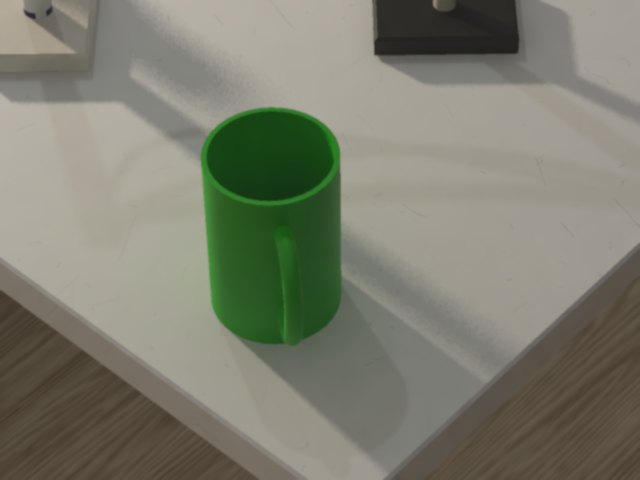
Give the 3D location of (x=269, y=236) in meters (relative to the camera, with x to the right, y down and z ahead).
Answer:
(-0.026, -0.002, 1.089)

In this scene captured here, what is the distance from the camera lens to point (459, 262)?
1191mm

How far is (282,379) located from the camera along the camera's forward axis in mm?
1135

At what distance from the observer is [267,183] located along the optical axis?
1159 millimetres

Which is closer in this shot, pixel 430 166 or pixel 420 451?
pixel 420 451

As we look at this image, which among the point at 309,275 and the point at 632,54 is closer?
the point at 309,275

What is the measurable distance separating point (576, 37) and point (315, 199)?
30.8 centimetres

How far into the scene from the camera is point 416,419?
3.658 feet

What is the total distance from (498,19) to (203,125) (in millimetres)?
197

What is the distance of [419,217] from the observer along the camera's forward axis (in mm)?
1216

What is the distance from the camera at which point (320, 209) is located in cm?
109.0

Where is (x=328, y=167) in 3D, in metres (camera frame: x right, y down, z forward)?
(0.005, -0.039, 1.124)

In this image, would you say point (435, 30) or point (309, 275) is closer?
point (309, 275)

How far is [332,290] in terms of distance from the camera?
1147 mm

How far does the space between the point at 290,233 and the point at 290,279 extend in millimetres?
25

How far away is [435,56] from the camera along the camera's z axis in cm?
131.0

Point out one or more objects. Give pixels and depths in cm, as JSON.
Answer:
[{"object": "mug", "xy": [273, 236], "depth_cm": 108.9}]

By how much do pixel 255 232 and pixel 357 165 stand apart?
0.171 meters
